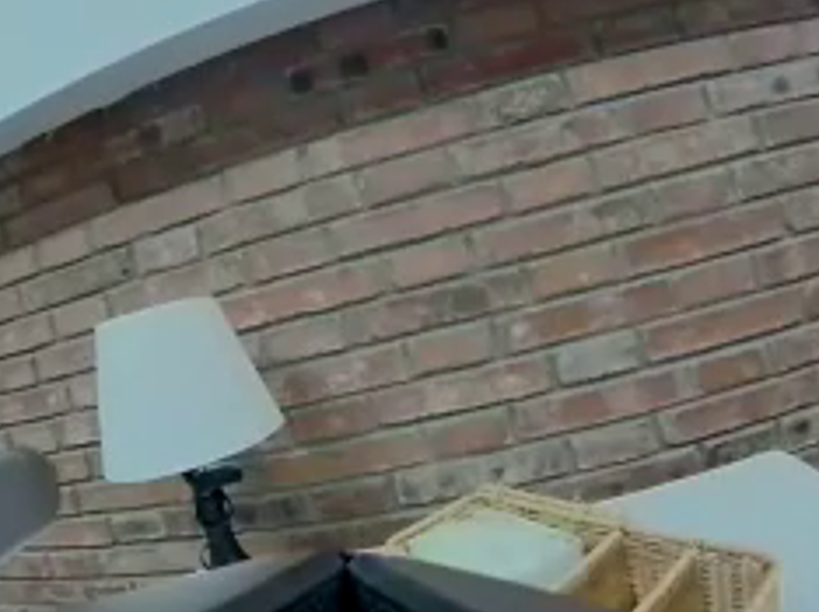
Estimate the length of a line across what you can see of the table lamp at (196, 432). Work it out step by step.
Physical size ≈ 18.8 cm
Edge pixels: (103, 438), (278, 427)
Apparent size = sqrt((278 - 103)^2 + (438 - 427)^2) = 175 px
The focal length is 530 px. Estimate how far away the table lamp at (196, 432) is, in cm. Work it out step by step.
Distance = focal length * physical size / apparent size = 530 * 18.8 / 175 = 56.9 cm
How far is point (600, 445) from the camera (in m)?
0.662
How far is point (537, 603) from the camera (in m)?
0.084
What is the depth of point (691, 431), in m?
0.637
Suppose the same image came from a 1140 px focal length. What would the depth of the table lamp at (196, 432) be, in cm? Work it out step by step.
Distance = focal length * physical size / apparent size = 1140 * 18.8 / 175 = 122.5 cm
